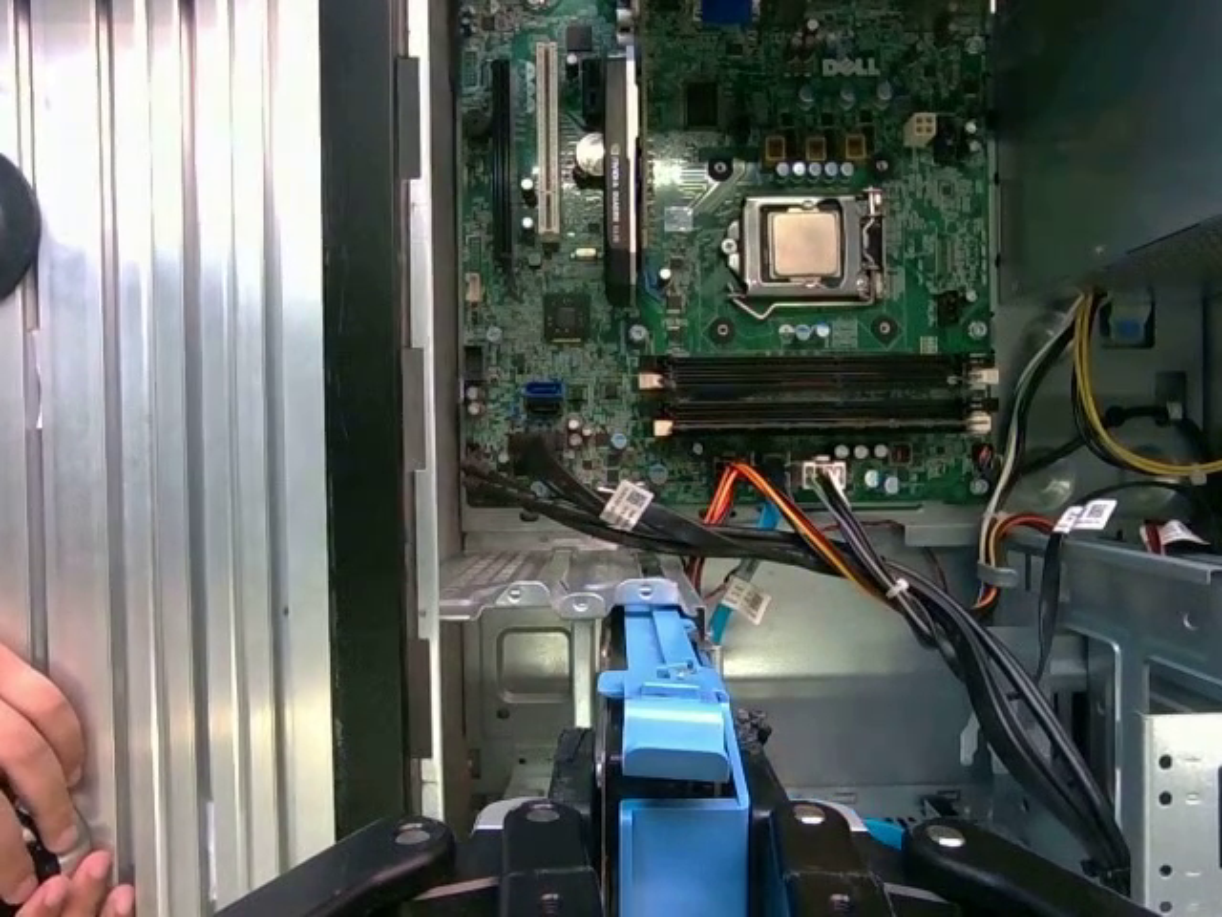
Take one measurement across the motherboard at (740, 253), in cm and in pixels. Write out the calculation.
True size ≈ 24.3 cm
Endpoints: (463, 253), (990, 253)
Size in pixels = 990 - 463 = 527 px
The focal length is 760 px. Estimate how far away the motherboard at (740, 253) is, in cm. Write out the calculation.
Depth = focal length × true size / size in pixels = 760 × 24.3 / 527 = 35.0 cm
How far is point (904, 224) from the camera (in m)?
0.346
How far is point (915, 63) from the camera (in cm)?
34.5
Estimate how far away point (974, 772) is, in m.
0.366
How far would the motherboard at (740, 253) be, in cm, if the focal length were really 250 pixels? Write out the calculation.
Depth = focal length × true size / size in pixels = 250 × 24.3 / 527 = 11.5 cm
